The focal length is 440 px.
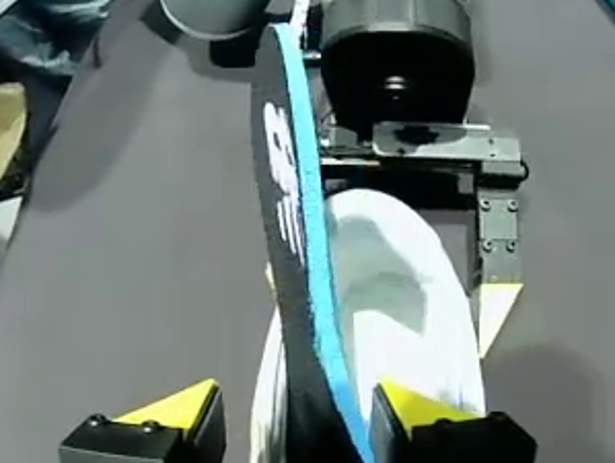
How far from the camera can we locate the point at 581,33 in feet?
0.967

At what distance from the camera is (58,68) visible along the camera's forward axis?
1342 mm

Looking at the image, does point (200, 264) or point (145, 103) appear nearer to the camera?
point (200, 264)

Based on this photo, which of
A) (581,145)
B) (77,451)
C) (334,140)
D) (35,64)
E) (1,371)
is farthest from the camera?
(35,64)

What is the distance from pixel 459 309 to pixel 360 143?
11.6 centimetres

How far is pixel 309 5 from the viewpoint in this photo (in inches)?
10.57

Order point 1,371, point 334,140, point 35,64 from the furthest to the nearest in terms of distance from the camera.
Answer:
1. point 35,64
2. point 1,371
3. point 334,140

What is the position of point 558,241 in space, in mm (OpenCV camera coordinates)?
(148, 6, 227)

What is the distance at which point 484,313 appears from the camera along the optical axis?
0.613 feet

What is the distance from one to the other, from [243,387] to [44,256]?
0.235 meters

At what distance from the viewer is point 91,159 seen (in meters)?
0.385

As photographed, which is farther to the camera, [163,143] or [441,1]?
[163,143]

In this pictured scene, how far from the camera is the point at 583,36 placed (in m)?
0.294

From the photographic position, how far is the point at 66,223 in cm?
35.3

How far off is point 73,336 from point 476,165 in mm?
300

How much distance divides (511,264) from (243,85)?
10.88 inches

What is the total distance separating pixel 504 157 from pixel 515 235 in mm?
38

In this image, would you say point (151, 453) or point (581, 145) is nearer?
point (151, 453)

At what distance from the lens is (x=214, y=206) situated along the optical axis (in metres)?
0.311

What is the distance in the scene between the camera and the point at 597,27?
29.3 centimetres

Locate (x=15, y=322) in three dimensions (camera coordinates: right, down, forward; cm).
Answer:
(-25.8, 8.1, 31.8)

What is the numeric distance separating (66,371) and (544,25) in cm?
48.1

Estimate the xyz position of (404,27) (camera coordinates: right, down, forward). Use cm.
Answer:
(3.6, -7.6, 14.8)
